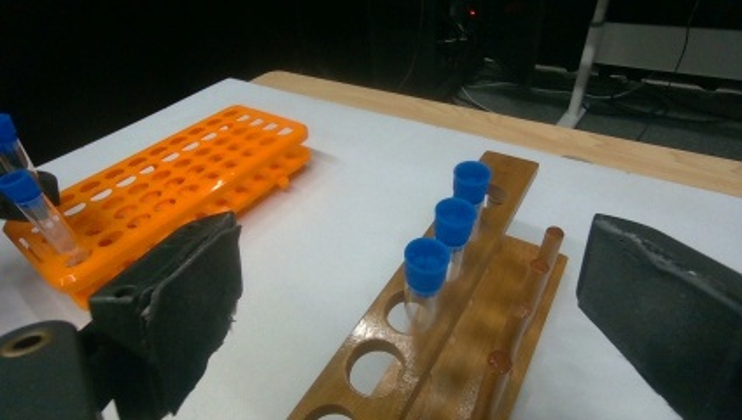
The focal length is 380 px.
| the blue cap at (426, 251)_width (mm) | 15 |
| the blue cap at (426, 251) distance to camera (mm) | 140 |
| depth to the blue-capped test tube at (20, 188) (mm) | 219 |
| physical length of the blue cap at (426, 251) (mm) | 21 |
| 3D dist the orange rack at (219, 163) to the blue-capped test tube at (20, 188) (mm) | 146 |
